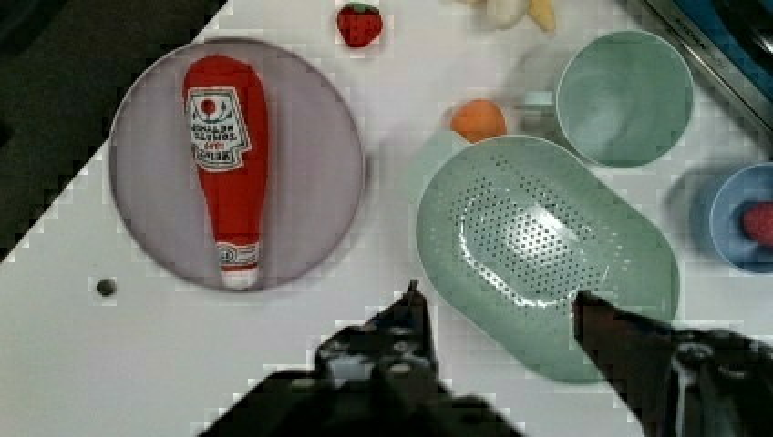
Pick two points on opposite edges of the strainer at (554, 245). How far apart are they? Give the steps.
Real size ≈ 17.5 cm
Edge pixels: (484, 328), (606, 185)
Size in the image = √((606 - 484)² + (328 - 185)²) = 188 px
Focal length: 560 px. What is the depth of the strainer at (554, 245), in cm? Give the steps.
Distance from the camera = focal length × real size / size in the image = 560 × 17.5 / 188 = 52.1 cm
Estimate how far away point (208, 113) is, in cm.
50.6
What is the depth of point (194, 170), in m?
0.570
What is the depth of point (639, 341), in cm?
14.2
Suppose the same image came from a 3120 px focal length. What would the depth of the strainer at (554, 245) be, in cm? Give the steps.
Distance from the camera = focal length × real size / size in the image = 3120 × 17.5 / 188 = 290.4 cm
